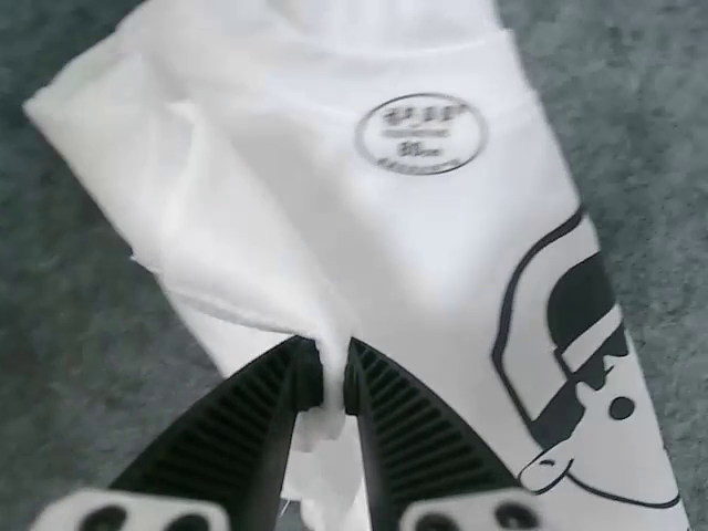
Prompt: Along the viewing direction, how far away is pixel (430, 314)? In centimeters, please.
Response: 15.8 cm

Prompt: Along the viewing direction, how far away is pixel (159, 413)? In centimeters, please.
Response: 17.3 cm

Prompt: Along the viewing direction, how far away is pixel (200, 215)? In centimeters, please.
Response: 13.9 cm

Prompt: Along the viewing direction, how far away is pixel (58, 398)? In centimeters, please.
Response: 16.7 cm

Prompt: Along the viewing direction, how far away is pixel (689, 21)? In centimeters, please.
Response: 15.5 cm

